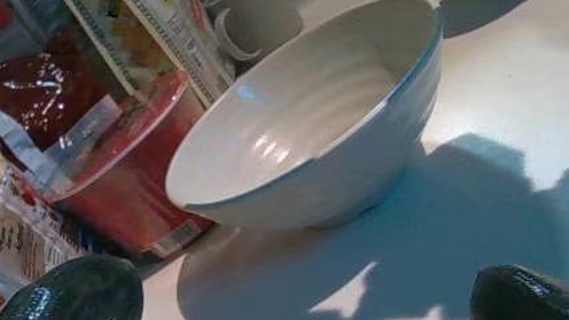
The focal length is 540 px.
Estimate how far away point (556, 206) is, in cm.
21.7
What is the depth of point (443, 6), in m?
0.417
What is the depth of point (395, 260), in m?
0.250
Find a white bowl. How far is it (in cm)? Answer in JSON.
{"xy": [307, 141], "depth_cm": 34.4}
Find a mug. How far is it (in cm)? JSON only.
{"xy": [242, 3], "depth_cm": 55.4}
